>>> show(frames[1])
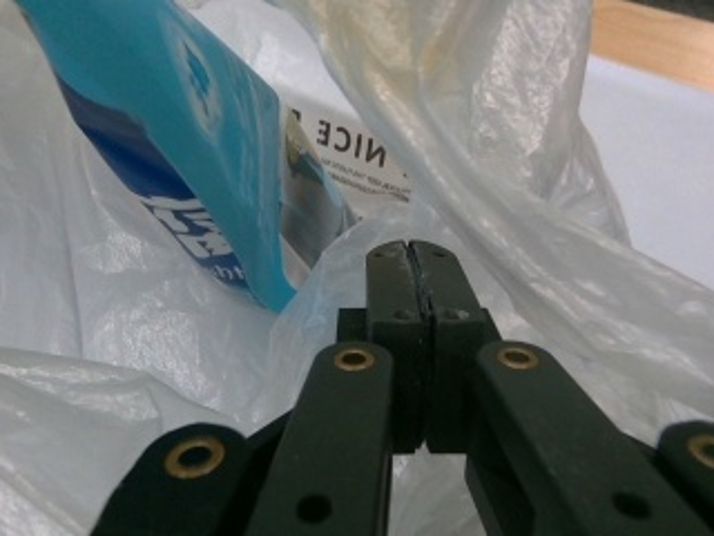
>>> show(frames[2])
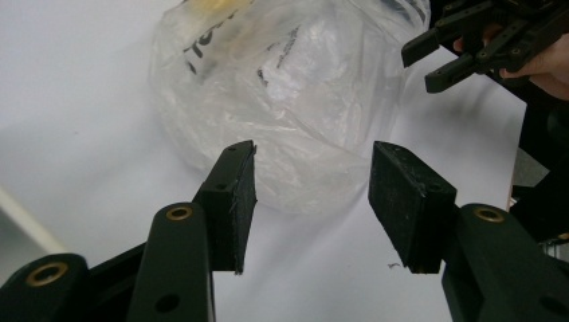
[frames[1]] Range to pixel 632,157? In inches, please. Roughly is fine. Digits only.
10
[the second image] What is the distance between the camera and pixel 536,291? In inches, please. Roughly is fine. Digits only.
2
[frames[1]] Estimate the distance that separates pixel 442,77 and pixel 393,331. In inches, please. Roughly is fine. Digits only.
5
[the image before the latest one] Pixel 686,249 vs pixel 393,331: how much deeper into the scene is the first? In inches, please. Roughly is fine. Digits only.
6
